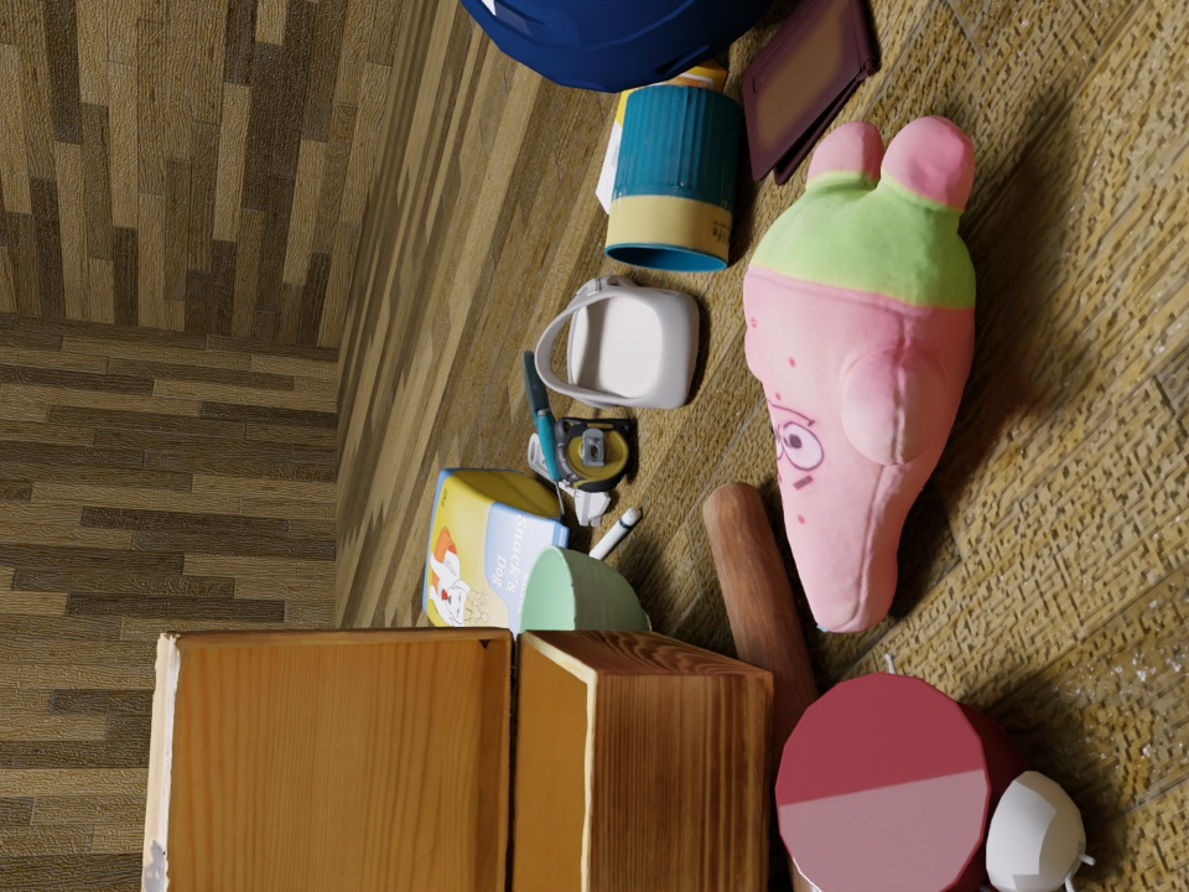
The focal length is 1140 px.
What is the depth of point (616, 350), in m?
0.852
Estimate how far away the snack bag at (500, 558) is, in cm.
107.4
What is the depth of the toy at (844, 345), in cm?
51.6
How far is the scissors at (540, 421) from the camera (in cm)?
96.2
